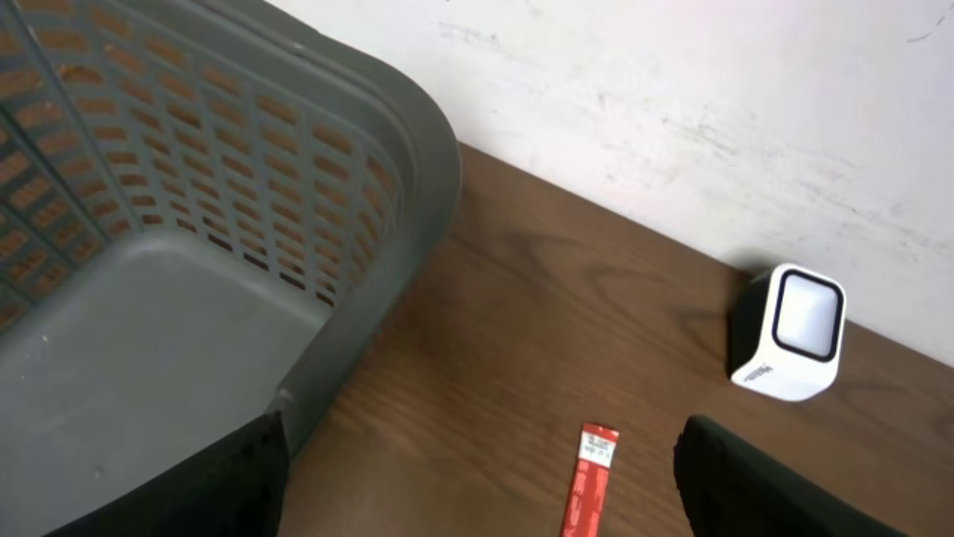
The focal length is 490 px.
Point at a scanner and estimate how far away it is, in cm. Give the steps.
Location: (789, 331)
Endpoints: (779, 398), (793, 265)
Apparent span = √((793 - 779)² + (398 - 265)²) = 134 px
Physical span ≈ 14.2 cm
Distance = focal length · physical span / apparent span = 490 · 14.2 / 134 = 51.9 cm
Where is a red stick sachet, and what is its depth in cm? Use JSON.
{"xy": [592, 478], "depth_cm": 43.5}
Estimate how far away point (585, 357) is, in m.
0.495
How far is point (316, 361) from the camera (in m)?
0.160
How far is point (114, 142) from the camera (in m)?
0.345
